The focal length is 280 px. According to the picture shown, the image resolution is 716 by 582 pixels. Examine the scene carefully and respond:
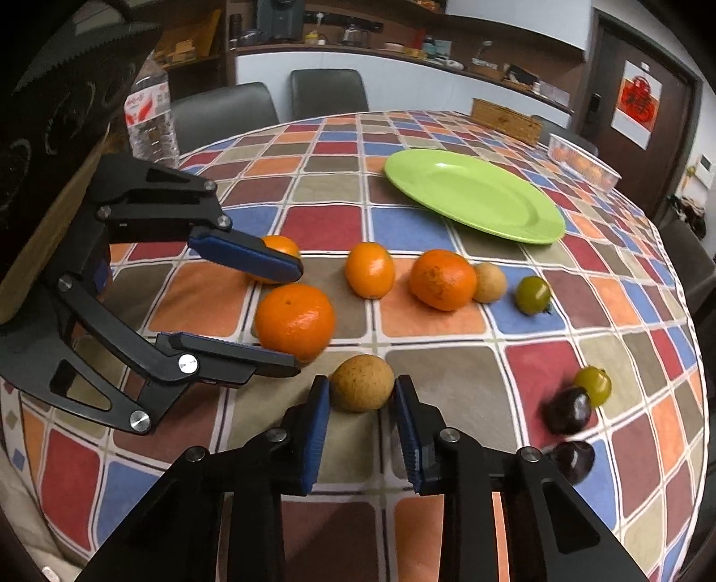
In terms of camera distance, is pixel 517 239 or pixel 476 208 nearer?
pixel 517 239

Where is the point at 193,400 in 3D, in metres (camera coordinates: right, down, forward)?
(-0.087, 0.048, 0.117)

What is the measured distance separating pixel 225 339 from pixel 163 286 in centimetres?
8.0

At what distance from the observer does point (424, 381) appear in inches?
5.39

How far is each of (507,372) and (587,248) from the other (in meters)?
0.26

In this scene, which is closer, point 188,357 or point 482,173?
point 188,357

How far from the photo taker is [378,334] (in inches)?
6.08

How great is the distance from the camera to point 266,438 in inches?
2.83

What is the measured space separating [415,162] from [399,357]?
10.50 inches

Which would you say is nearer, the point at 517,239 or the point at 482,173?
the point at 517,239

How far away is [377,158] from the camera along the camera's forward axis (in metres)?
0.34

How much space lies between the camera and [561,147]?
535 millimetres

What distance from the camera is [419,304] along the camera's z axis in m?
0.17

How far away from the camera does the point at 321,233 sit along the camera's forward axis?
21.3cm

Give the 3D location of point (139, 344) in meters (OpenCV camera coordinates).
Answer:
(-0.076, 0.012, 0.071)

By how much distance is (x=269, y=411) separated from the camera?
0.394 ft

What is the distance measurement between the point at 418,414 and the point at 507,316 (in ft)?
0.39

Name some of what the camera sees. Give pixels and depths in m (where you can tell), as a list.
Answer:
- small brown round fruit [362,388]: 0.105 m
- water bottle [149,120]
